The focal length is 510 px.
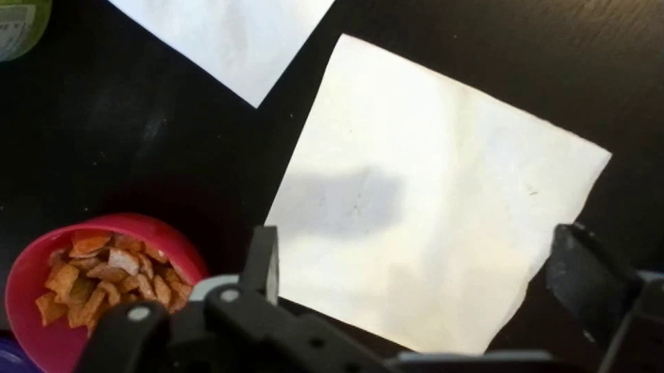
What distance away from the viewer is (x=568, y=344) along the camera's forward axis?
0.336 meters

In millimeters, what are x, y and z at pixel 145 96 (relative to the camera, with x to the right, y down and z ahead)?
(-108, -53, 293)

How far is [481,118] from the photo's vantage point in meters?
0.286

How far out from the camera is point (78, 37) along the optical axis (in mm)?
284

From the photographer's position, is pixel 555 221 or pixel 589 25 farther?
pixel 555 221

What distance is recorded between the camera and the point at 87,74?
291 mm

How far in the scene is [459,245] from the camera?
1.033ft

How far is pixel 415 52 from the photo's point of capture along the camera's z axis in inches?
10.84

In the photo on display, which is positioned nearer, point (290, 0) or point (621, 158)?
point (290, 0)

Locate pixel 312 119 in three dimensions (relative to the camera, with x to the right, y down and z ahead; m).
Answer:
(-0.011, -0.039, 0.292)

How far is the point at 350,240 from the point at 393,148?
65 millimetres

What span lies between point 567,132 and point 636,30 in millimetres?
60

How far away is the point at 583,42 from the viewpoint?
0.268 m

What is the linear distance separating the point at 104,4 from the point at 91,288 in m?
0.176

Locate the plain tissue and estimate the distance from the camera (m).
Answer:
[437,200], 0.305 m

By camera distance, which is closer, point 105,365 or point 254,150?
point 105,365

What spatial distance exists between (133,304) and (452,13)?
224 mm

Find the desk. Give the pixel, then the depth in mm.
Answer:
[514,19], 267 mm

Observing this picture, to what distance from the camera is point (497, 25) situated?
26.8 cm
